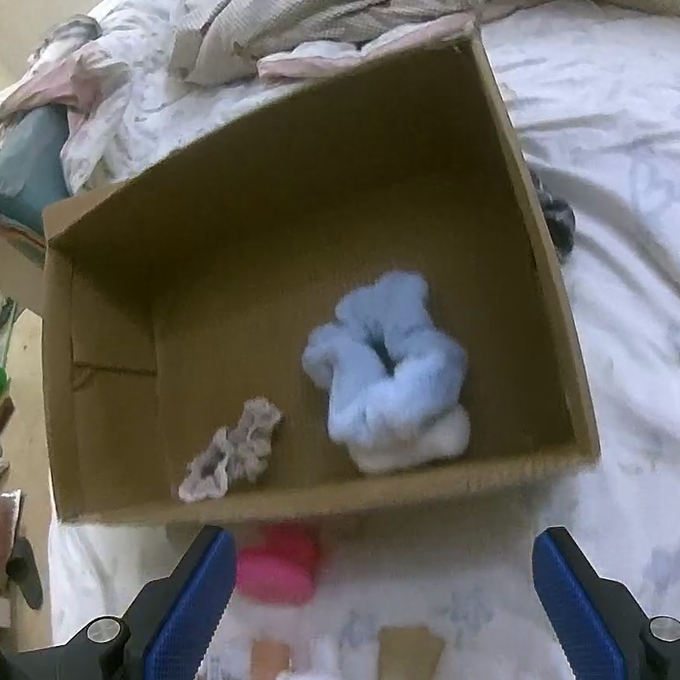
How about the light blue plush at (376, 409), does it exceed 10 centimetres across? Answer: no
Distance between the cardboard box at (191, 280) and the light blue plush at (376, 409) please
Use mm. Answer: 201 millimetres
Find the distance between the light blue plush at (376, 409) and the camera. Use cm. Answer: 21.7 centimetres
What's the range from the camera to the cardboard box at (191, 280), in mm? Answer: 324 millimetres
